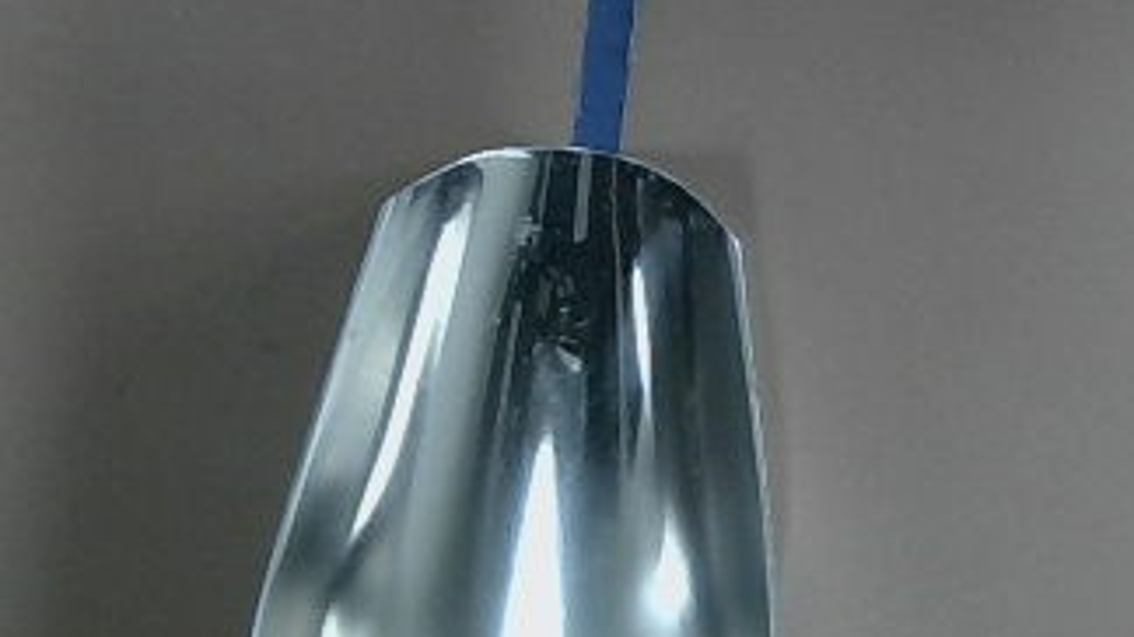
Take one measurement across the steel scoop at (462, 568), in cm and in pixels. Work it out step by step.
Real size: about 9.6 cm
Opposite edges: (271, 568), (768, 568)
Size in pixels = 768 - 271 = 497 px
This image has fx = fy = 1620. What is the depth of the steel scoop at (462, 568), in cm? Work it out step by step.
Distance = focal length * real size / size in pixels = 1620 * 9.6 / 497 = 31.3 cm
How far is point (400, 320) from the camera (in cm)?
31.7
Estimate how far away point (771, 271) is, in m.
0.334
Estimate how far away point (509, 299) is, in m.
0.319
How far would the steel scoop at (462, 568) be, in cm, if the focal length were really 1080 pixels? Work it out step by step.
Distance = focal length * real size / size in pixels = 1080 * 9.6 / 497 = 20.9 cm
